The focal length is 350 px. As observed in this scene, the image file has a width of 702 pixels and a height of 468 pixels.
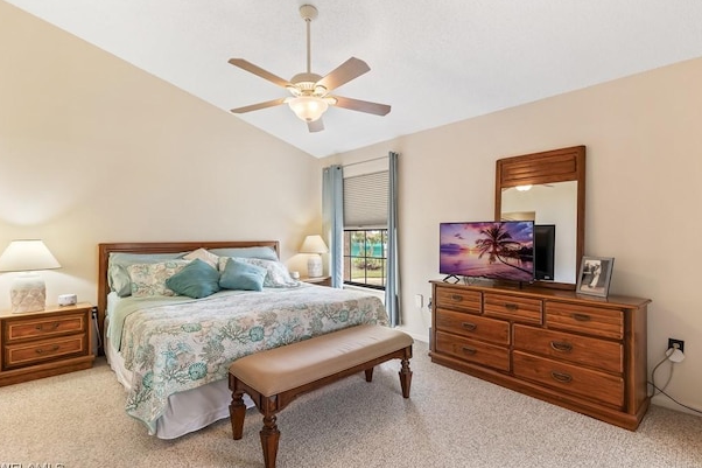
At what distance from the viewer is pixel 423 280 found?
4.21 meters

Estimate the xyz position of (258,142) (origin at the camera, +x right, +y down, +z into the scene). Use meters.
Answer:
(-1.29, -1.27, 4.96)

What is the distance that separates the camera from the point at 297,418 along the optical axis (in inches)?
98.0

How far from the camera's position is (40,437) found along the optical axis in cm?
228

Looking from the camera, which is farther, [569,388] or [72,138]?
[72,138]

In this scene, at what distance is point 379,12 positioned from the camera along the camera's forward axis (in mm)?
2510

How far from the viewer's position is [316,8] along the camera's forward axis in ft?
8.47

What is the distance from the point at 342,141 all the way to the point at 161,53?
2274 millimetres

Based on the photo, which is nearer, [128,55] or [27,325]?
[27,325]

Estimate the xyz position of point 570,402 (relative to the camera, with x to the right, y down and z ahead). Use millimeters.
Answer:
(1611, 1229, 2553)

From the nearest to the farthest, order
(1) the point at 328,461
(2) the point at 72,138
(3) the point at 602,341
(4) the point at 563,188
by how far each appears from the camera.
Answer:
(1) the point at 328,461
(3) the point at 602,341
(4) the point at 563,188
(2) the point at 72,138

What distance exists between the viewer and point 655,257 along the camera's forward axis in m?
2.60

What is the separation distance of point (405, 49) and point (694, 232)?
2.51 m

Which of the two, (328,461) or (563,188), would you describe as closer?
(328,461)

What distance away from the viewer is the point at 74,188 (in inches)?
143

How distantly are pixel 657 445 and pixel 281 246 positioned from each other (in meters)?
4.39

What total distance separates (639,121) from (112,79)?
196 inches

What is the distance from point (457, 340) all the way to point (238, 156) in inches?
140

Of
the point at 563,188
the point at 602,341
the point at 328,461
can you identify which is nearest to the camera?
the point at 328,461

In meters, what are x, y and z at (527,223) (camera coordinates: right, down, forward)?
(1.51, -0.09, 2.99)

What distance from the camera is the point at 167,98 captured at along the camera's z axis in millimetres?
4166

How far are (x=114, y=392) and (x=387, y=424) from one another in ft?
7.32

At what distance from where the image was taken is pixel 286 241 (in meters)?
5.28
